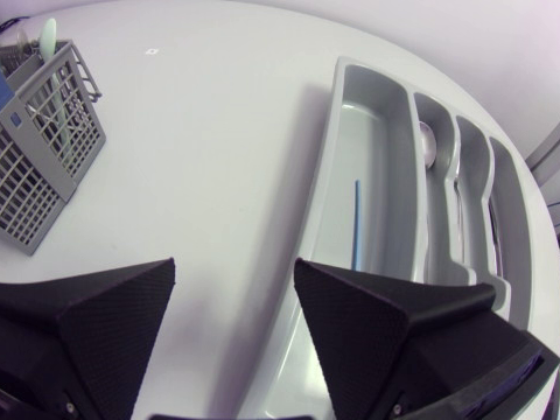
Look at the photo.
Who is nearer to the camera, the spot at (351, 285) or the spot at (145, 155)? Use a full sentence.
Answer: Between the spot at (351, 285) and the spot at (145, 155), the lens is nearest to the spot at (351, 285).
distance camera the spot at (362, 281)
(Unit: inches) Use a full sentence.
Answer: From where the picture was taken, the spot at (362, 281) is about 2.9 inches away.
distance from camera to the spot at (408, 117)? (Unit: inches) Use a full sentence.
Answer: The distance from the camera to the spot at (408, 117) comes out to 9.3 inches.
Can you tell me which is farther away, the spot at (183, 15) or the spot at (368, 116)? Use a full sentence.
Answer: In terms of distance to the camera, between the spot at (183, 15) and the spot at (368, 116) the larger belongs to the spot at (183, 15).
